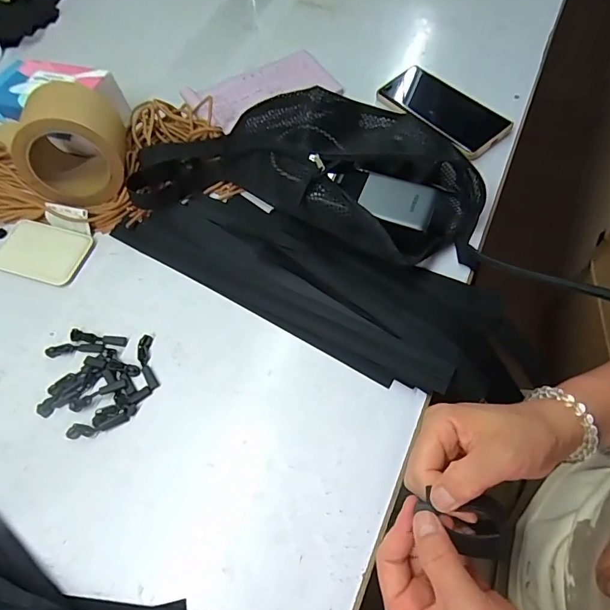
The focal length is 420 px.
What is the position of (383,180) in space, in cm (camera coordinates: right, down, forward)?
(8.0, -12.5, 43.8)

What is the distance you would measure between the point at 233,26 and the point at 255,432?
669 mm

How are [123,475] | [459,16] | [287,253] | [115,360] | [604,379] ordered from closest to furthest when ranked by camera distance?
[604,379]
[123,475]
[115,360]
[287,253]
[459,16]

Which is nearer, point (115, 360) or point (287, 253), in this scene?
point (115, 360)

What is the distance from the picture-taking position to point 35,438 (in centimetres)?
38.7

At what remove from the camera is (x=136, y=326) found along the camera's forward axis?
1.435 ft

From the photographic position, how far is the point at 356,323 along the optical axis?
16.22 inches

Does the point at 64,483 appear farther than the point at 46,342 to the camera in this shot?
No

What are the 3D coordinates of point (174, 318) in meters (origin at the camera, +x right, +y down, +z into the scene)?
(-0.134, 0.015, 0.441)

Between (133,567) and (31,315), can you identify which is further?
(31,315)

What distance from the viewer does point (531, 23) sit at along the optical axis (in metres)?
1.08

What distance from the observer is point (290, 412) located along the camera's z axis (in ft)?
1.26

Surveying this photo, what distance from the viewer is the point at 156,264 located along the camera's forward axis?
0.47m

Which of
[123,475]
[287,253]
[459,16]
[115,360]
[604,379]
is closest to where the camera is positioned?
[604,379]

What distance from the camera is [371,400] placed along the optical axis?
0.38m

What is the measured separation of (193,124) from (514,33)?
3.307 ft

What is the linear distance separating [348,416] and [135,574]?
21.2cm

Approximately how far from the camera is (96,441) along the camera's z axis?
0.38m

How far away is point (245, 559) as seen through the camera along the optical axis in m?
0.33

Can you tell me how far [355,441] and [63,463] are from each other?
0.851 feet

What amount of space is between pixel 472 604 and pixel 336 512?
131 mm

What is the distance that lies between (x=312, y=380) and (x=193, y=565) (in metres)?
0.18

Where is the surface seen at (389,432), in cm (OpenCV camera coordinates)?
(7.5, 11.2, 36.7)
